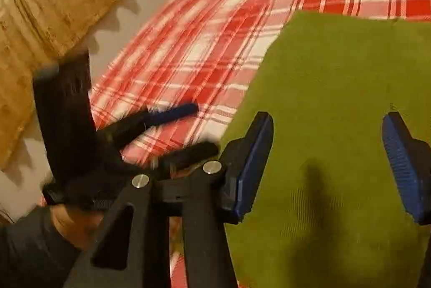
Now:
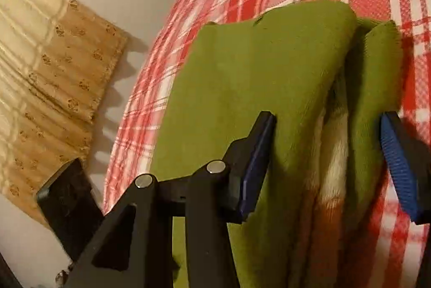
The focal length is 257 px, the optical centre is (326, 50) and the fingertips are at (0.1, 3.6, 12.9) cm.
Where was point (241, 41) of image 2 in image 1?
[363, 35]
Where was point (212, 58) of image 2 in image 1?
[321, 39]
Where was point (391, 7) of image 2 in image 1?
out of view
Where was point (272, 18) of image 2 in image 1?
[405, 27]
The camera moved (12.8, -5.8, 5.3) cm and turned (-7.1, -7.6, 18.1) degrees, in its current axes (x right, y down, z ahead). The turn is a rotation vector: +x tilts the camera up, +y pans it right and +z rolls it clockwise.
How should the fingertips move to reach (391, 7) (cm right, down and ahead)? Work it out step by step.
Same point in image 1: out of view, so can't triangulate
Depth by eye ≈ 15.8 cm
Right of the camera ≈ 4.1 cm
Down from the camera ≈ -2.8 cm
From the fingertips = (right, down, depth) − fingertips = (4.1, -2.8, 15.8) − (0.1, 3.6, 12.9) = (4.0, -6.4, 2.9) cm
Is that point where the fingertips would close? no
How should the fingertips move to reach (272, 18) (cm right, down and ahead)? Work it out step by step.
Same point in image 1: (405, 27)
Lens distortion: small
Without the rotation = (405, 27) rotated by (7.1, 7.6, -18.1) degrees = (429, -38)
Disparity in x = 429 − 272 = 157 px
Pixels from centre = 429 − 326 = 103 px
Depth = (focal length × move right − pixels from centre × move ahead) / disparity = (257 × 12.8 − 103 × 5.3) / 157 = (3289.6 − 545.9) / 157 = 2743.7 / 157 = 17.5 cm
Right of the camera = (x − centre x) × depth / focal length = (272 − 326) × 17.5 / 257 = -3.7 cm
Down from the camera = (y − centre y) × depth / focal length = (18 − 50) × 17.5 / 257 = -2.2 cm
From the fingertips = (right, down, depth) − fingertips = (-3.7, -2.2, 17.5) − (0.1, 3.6, 12.9) = (-3.8, -5.8, 4.6) cm
Is that point where the fingertips would close? no
